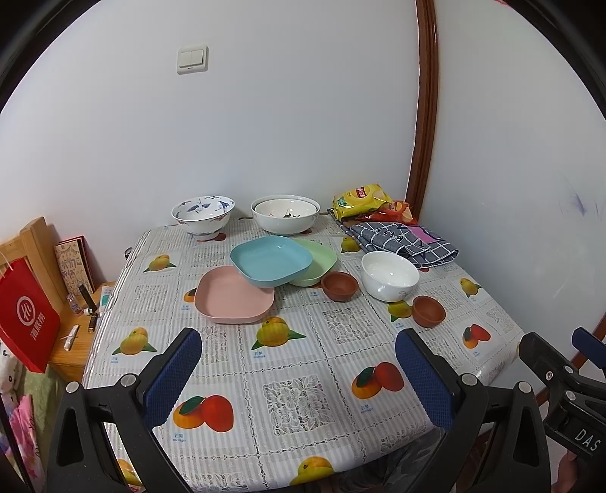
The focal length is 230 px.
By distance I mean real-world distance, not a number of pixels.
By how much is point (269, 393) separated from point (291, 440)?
0.072 metres

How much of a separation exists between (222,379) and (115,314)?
27.5 centimetres

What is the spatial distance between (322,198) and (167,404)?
0.784 metres

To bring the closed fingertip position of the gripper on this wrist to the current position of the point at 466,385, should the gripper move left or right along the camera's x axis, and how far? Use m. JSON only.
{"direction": "right", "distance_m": 0.062}

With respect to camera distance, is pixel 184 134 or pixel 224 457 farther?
pixel 184 134

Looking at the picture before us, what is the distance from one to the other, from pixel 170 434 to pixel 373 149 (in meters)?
0.924

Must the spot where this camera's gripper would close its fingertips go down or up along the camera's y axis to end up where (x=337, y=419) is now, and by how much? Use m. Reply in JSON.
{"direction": "down", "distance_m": 0.164}

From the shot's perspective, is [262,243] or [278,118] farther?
[278,118]

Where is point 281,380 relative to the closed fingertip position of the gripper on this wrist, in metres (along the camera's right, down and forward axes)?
(-0.025, 0.126, 0.164)

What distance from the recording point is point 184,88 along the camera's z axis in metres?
0.466

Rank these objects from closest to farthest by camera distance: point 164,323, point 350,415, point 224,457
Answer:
point 224,457 < point 350,415 < point 164,323

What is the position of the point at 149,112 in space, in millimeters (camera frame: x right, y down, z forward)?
(-439, -444, 468)

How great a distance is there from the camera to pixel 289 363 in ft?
1.047

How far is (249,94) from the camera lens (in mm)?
537

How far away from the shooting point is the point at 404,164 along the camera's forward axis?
31.12 inches

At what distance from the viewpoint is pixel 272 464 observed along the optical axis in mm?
194

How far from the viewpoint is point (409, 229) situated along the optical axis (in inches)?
24.93

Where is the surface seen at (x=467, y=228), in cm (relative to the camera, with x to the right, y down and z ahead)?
(57.0, -11.9, 63.6)

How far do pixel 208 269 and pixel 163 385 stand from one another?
44.9 cm

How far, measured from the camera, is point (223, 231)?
65.7cm

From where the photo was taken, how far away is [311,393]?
280 mm

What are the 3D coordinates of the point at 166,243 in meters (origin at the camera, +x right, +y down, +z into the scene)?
(-0.372, -0.058, 0.578)

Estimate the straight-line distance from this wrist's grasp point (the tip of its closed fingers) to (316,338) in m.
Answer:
0.248

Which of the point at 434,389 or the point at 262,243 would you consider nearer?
the point at 434,389

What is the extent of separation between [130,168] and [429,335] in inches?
34.99

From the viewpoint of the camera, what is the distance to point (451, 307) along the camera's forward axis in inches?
16.61

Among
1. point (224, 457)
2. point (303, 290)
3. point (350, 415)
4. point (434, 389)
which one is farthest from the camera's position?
point (303, 290)
